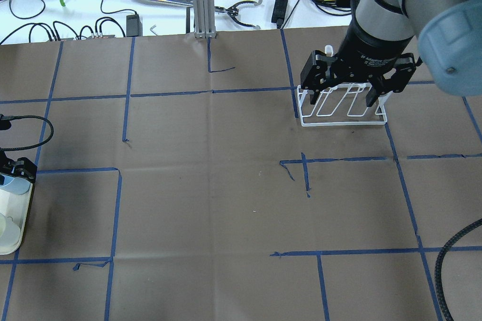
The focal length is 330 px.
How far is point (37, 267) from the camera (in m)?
0.80
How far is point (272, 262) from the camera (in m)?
0.77
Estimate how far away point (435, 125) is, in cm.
89.8
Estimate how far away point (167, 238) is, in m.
0.81
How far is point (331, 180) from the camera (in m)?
0.85
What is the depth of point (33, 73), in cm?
105.1
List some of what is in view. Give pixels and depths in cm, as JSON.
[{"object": "black braided cable", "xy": [439, 267], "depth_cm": 32.6}, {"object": "aluminium frame post", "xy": [204, 26], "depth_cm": 102.9}, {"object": "white wire cup rack", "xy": [342, 105], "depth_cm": 93.5}]
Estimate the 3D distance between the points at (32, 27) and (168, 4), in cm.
50.6
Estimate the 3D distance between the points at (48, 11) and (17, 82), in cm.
41.3
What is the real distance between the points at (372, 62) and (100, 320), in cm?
72.5
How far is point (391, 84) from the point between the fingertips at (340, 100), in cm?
7.9
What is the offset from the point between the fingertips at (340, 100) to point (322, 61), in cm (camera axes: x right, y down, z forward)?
-6.0, -3.6, -8.8
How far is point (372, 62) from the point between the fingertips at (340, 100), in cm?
14.2
